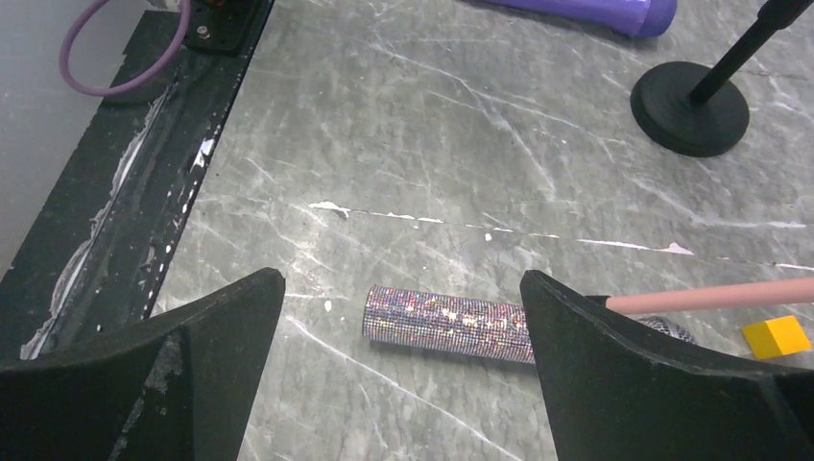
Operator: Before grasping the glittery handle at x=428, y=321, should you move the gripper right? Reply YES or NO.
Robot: YES
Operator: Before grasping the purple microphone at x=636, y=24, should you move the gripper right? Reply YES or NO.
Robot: YES
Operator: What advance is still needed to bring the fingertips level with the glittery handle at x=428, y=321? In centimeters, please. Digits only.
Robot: 5.4
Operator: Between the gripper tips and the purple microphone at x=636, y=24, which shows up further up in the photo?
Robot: the purple microphone at x=636, y=24
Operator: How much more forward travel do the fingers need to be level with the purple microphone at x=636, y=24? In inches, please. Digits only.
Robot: 14.1
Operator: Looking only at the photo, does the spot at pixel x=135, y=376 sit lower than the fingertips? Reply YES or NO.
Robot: YES
